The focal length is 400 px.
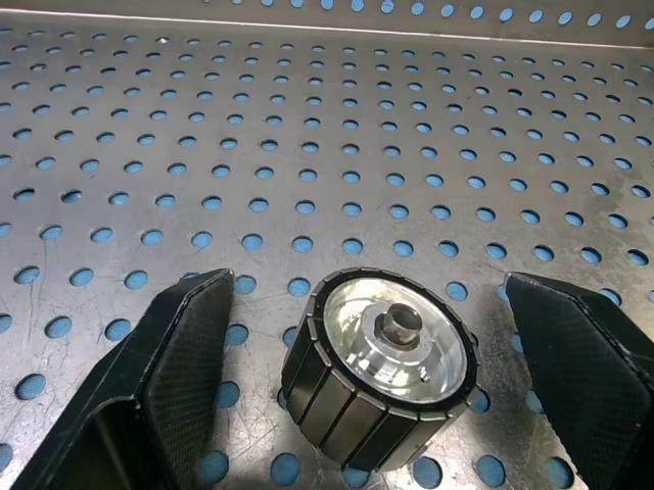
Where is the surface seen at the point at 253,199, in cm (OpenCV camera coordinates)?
(-2.2, -1.6, 14.0)

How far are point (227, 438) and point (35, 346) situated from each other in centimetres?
5.5

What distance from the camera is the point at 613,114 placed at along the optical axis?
0.190 metres

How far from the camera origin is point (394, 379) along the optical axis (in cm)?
7.6

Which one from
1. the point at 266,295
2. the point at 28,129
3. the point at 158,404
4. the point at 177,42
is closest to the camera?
the point at 158,404

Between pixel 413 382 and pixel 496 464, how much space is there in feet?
0.116

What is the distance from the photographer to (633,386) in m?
0.061

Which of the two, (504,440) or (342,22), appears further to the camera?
(342,22)

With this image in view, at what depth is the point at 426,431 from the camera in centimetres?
7.6

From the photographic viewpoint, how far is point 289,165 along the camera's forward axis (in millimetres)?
152

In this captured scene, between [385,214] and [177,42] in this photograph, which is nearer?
[385,214]

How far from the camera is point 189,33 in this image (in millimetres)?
213

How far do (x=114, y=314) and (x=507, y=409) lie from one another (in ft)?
0.343

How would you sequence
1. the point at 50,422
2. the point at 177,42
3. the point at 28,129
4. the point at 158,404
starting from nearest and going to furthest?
the point at 158,404 → the point at 50,422 → the point at 28,129 → the point at 177,42

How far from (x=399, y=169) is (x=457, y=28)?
0.416 ft

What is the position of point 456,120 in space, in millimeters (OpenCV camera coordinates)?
(62, -56, 178)

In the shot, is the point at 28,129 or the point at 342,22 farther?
the point at 342,22

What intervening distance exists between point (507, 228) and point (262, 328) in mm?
91

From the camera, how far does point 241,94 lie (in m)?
0.182

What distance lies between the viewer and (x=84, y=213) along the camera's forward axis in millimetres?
131

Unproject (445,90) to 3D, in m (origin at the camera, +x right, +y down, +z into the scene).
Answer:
(0.062, -0.076, 0.194)

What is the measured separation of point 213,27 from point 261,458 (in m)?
0.217

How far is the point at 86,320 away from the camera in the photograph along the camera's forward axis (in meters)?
0.107
